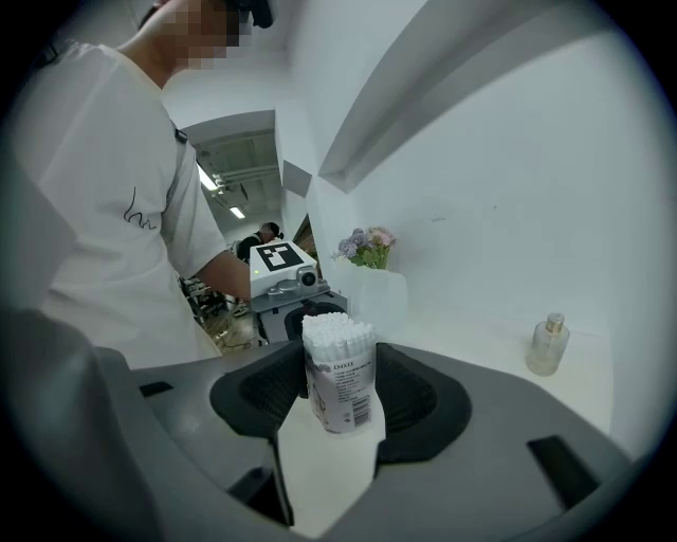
Input: i need the depth for the surface at (261,274)
Don't use digits.
Output: seven inches
Input: Given the surface at (308,149) and the surface at (308,222), return the one farther from the camera.
Output: the surface at (308,222)
Input: From this vantage point, how far off is the surface at (361,353)? Don't use digits.
Output: four inches
Input: How far is the surface at (261,274) from the surface at (308,222)? Don't use digits.
Output: eighty-eight inches
